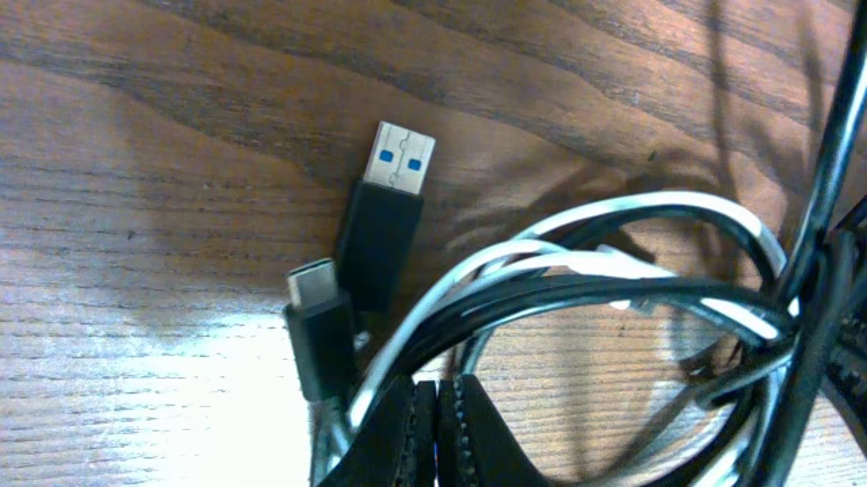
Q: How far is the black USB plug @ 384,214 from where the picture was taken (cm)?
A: ~9 cm
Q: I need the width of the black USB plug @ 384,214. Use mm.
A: ~15 mm
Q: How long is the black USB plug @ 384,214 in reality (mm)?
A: ~39 mm
